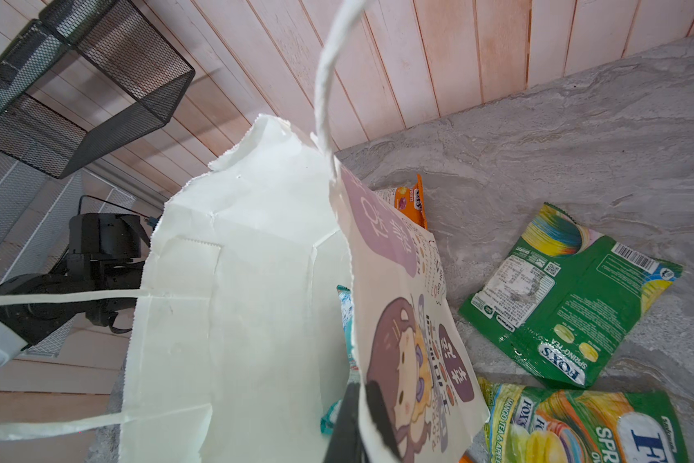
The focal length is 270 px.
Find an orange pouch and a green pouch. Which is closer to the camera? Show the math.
Orange pouch: pixel (406, 198), depth ≈ 41.9 cm
Green pouch: pixel (572, 288), depth ≈ 29.0 cm
Comparison: 29.0 < 41.9
Closer: green pouch
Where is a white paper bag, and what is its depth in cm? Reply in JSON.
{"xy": [275, 229], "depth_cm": 28.2}
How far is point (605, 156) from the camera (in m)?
0.353
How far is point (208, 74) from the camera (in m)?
0.485
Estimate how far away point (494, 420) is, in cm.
27.3
